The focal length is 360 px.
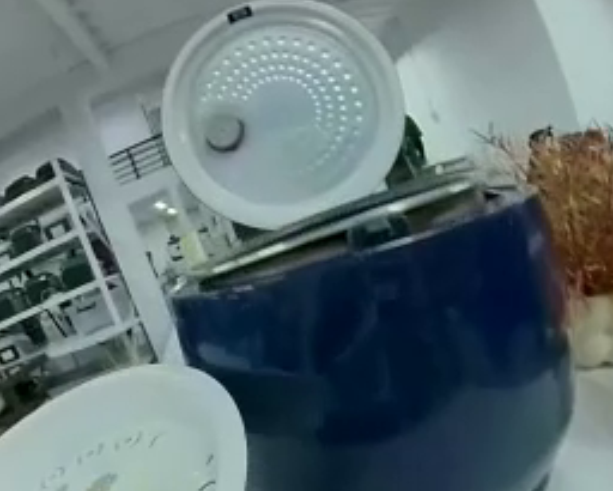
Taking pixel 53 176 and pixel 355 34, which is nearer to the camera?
pixel 355 34

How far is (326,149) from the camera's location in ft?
1.380

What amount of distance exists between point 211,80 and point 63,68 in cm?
315.2

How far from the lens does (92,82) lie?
274.1 cm

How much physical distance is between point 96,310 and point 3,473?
8.968ft

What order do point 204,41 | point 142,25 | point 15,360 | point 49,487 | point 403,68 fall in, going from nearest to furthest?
1. point 49,487
2. point 204,41
3. point 15,360
4. point 142,25
5. point 403,68

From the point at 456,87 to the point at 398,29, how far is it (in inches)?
41.03

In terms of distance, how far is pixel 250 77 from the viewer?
415 mm

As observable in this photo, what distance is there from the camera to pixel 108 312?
7.938ft

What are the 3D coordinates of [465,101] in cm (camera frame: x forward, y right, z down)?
(368.7, 159.8, -144.7)

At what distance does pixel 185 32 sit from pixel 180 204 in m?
5.246

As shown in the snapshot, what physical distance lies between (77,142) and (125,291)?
54.33 inches

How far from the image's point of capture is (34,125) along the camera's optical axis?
272.1 cm

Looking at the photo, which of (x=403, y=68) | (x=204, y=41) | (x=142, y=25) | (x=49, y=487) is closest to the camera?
(x=49, y=487)

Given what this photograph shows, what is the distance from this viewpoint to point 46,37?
6.974ft

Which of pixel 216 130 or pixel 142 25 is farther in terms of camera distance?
pixel 142 25

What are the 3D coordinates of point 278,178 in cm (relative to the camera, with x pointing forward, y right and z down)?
(41.8, -2.9, -7.6)

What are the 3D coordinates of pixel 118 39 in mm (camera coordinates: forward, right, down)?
(2661, -1411, -1788)

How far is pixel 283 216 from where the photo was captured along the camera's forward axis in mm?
408

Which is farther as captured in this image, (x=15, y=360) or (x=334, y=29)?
(x=15, y=360)

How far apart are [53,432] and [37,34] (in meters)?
3.036

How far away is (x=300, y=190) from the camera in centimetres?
41.9

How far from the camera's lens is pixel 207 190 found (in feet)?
1.325
